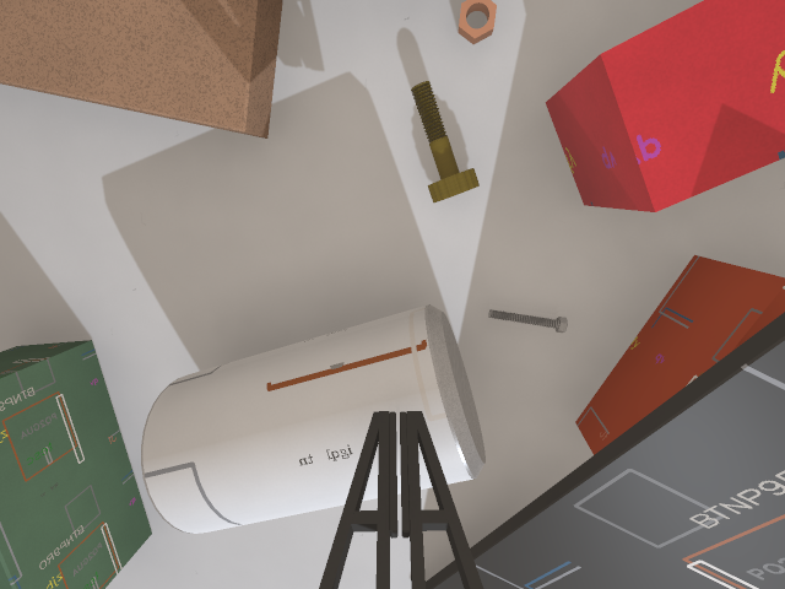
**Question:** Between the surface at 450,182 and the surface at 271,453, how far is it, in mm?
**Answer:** 115mm

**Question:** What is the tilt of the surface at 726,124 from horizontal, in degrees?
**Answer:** 0°

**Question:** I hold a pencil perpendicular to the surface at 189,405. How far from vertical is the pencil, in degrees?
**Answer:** 56°

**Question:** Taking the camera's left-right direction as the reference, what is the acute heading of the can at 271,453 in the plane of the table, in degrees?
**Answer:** 19°

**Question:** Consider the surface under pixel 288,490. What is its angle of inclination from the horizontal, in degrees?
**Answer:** 12°

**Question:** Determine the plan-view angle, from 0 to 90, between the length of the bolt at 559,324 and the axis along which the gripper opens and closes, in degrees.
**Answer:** 8°

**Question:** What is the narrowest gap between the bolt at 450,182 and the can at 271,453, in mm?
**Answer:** 40mm

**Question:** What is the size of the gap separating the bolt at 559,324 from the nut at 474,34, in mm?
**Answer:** 106mm

